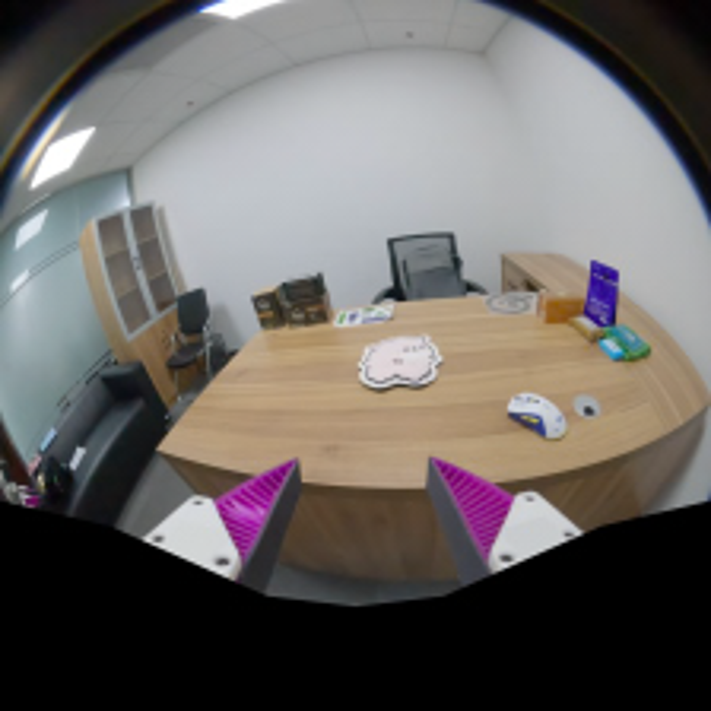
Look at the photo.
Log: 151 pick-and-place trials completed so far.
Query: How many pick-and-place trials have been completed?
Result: 151 pick-and-place trials have been completed.
Query: How long would a straight line from the spot at pixel (328,566) to the wooden table at (318,420) be?
Result: about 595 millimeters
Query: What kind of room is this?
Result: An office
Query: What's the depth of the spot at pixel (160,160) in this frame?
Result: about 1625 millimeters
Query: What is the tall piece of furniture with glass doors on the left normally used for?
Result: Storing or displaying things
Query: Work out how far the office chair at (426,268) is from the camera's viewpoint.
Result: about 1456 millimeters
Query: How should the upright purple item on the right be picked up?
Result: Grip it gently by its sides and lift it straight up so it doesn't knock over the things next to it.
